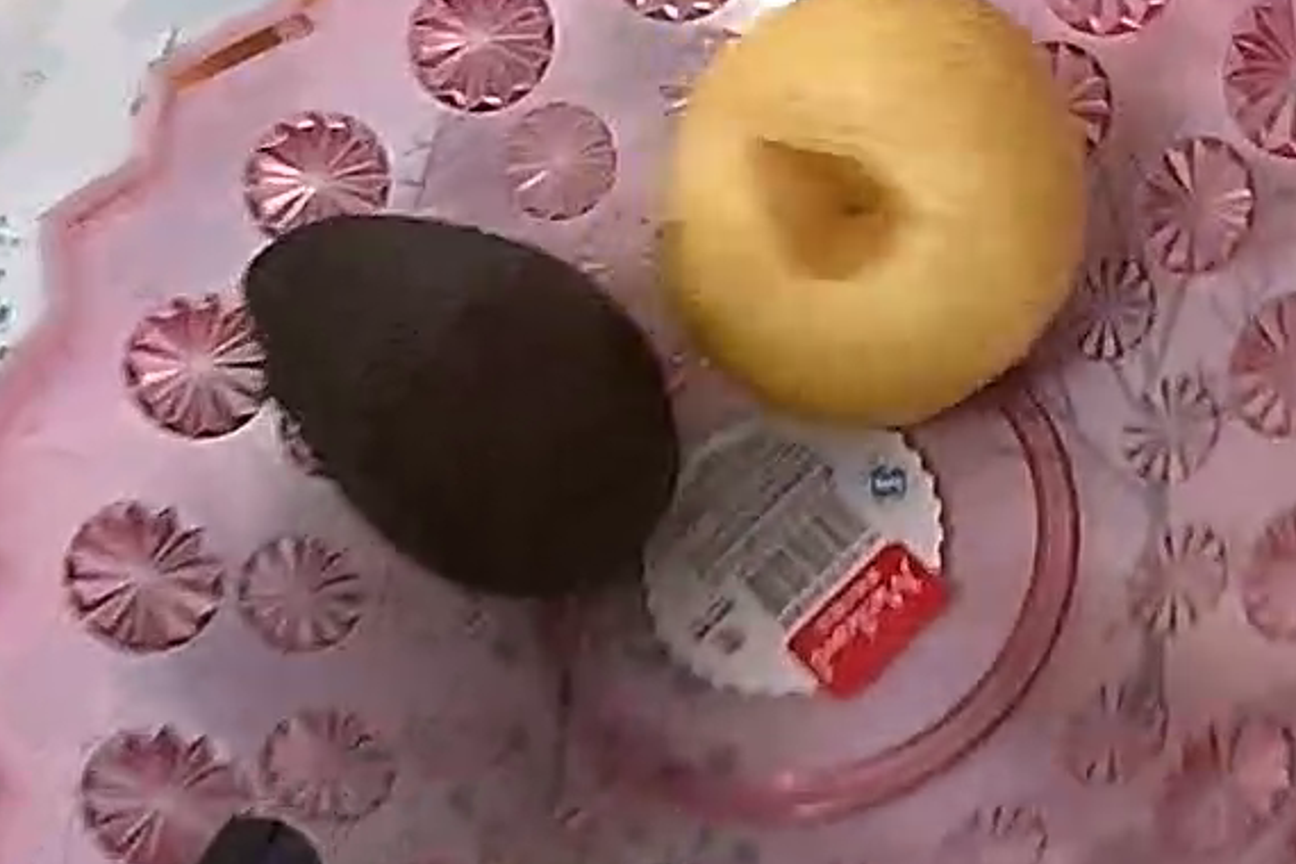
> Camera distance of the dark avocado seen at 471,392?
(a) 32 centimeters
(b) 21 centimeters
b
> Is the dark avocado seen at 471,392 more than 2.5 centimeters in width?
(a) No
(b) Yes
b
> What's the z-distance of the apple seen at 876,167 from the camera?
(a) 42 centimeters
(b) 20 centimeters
b
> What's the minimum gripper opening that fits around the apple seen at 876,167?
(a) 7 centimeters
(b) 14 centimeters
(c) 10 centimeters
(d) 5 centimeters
a
